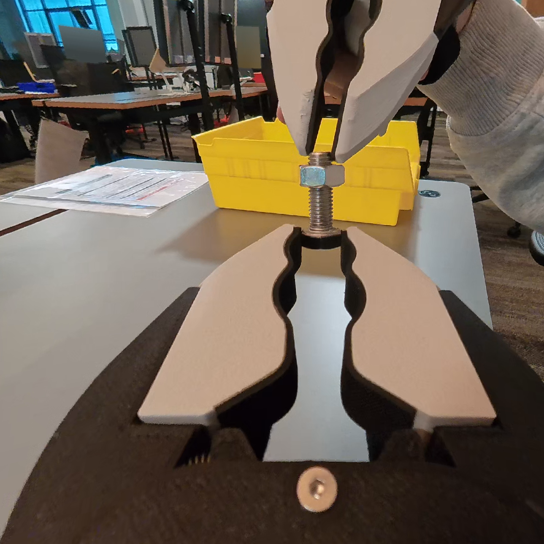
Is the grey table @ (50, 313) or is the yellow plastic bin @ (260, 177) the farther one from the camera? Tell me briefly. The yellow plastic bin is the farther one.
how far away is the spot at pixel (452, 488) from the camera in this shot
Tell me briefly. The depth is 4.8 cm.
If I'm looking through this camera, how far away is the hex nut @ (321, 176)? Tell me briefly. Roughly 11.9 cm.
